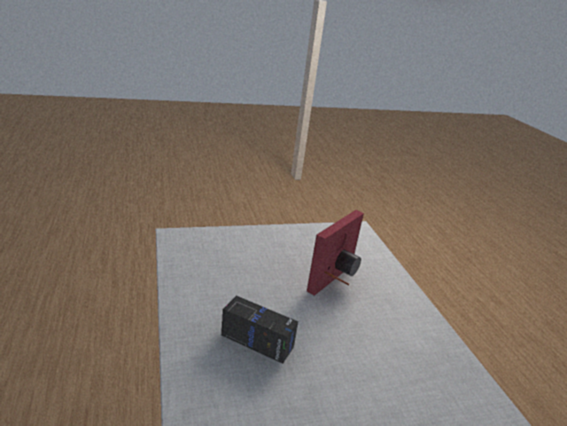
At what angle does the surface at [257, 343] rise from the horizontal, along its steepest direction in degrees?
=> 90
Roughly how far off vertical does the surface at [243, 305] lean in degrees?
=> 90
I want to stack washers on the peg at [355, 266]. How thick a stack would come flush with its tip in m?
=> 0.04
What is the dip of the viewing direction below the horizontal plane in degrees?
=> 28
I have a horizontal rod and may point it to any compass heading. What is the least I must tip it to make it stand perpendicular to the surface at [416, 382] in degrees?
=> 90
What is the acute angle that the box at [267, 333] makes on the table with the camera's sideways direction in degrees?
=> 26
